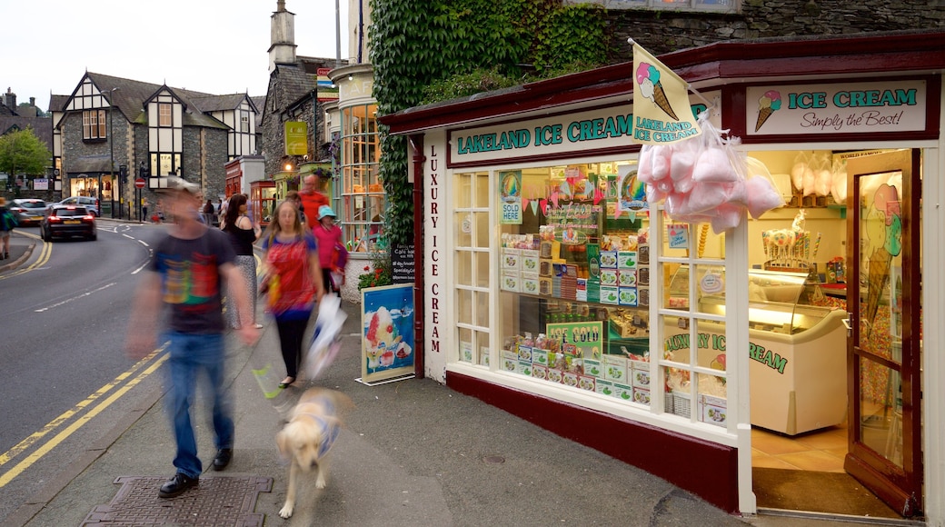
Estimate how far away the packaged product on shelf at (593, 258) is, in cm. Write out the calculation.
Edge pixels: (592, 243), (594, 277)
Physical span ≈ 31.4 cm
Span in the image = √((594 - 592)² + (277 - 243)²) = 34 px
Focal length ≈ 730 px
Distance = focal length × physical span / span in the image = 730 × 31.4 / 34 = 674.2 cm
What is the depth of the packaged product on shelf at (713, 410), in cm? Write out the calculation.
Edge pixels: (712, 395), (712, 424)
Physical span ≈ 21.7 cm
Span in the image = 424 - 395 = 29 px
Distance = focal length × physical span / span in the image = 730 × 21.7 / 29 = 546.2 cm
